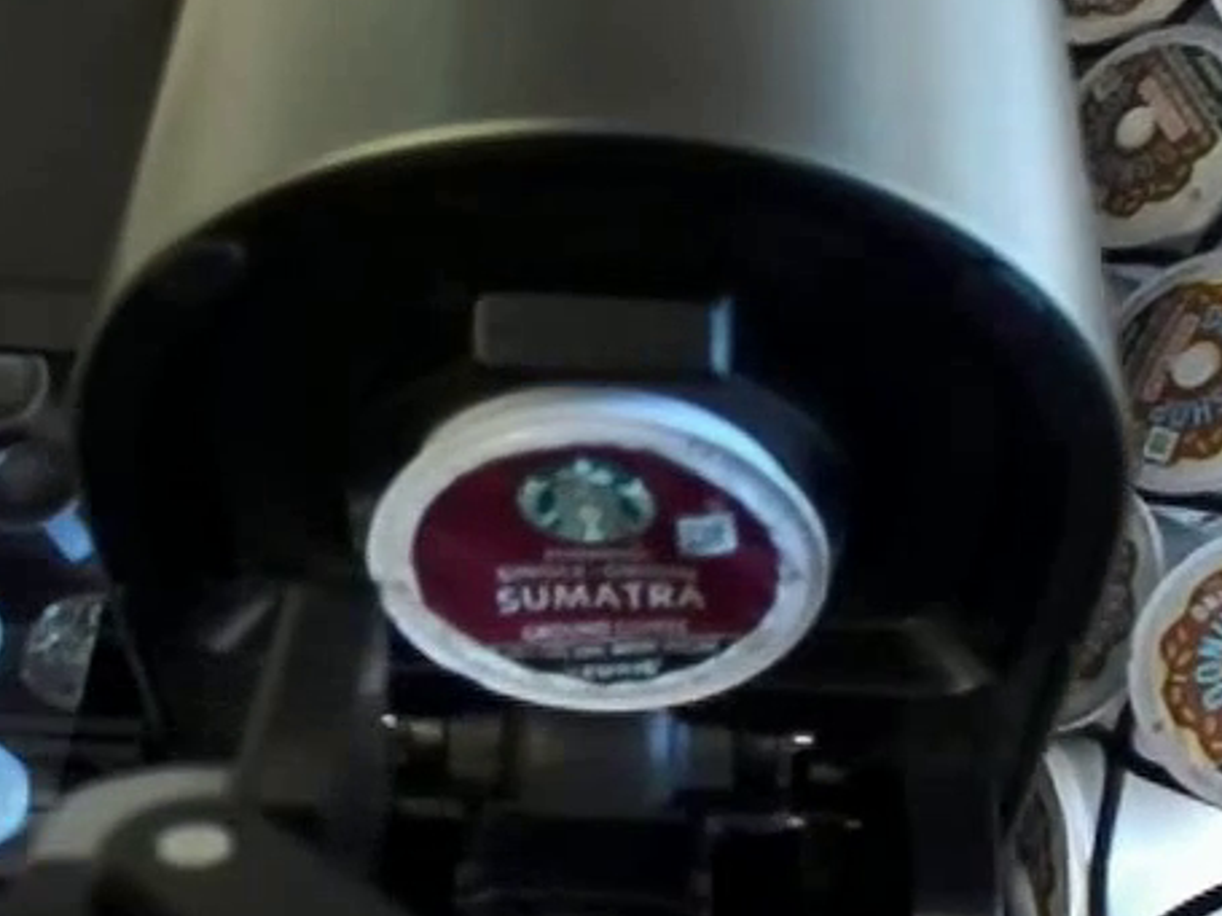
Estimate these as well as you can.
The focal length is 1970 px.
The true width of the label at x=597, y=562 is 4.1 cm.
